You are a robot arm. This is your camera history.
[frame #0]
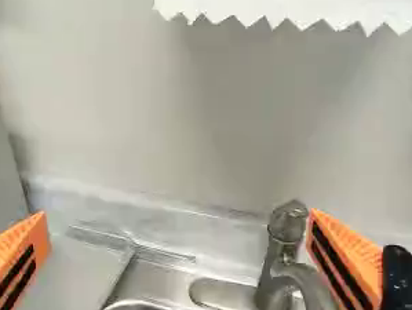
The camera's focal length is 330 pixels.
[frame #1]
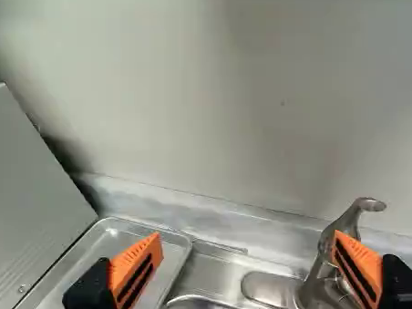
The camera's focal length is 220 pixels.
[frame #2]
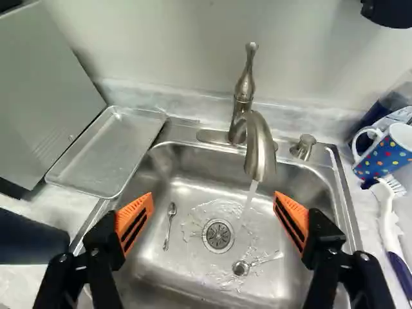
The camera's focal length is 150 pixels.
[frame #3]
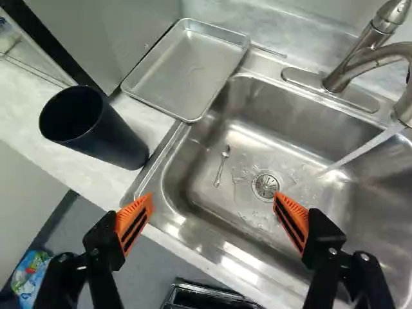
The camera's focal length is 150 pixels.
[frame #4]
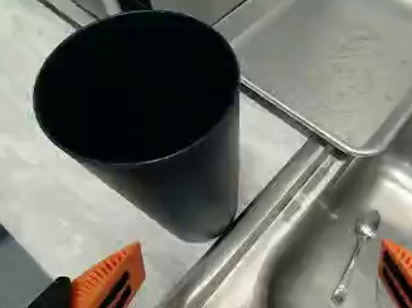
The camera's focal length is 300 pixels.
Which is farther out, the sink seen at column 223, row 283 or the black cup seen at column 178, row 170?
I think the sink.
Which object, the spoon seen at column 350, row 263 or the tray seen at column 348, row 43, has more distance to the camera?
That's the spoon.
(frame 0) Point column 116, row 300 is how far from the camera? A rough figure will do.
It's roughly 52 cm from the lens.
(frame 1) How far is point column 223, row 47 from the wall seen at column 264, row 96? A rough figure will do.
Best guess: 7 cm.
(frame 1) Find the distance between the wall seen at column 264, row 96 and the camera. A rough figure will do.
Estimated at 28 cm.
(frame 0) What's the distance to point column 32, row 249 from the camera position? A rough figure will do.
16 cm.
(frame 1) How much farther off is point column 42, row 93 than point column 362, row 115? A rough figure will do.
Around 21 cm, I think.
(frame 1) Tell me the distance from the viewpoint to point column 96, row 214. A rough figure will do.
It's 51 cm away.
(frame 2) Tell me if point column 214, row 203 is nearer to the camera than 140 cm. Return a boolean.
True
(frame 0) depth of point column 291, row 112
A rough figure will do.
Looks like 48 cm.
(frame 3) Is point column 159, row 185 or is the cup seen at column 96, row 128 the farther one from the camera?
The farther one is point column 159, row 185.
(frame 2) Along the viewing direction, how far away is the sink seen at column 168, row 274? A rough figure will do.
Depth: 48 cm.
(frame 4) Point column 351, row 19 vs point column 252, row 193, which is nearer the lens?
Point column 252, row 193 is nearer the lens.
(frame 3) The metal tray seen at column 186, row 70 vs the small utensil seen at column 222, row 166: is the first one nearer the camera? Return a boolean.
True
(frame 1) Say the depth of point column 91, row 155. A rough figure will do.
Its depth is about 50 cm.
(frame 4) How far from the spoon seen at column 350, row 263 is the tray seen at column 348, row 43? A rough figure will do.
I'd say 32 cm.
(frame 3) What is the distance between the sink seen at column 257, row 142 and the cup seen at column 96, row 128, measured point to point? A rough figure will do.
50 cm or so.
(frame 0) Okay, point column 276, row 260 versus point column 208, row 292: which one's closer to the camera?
That would be point column 276, row 260.
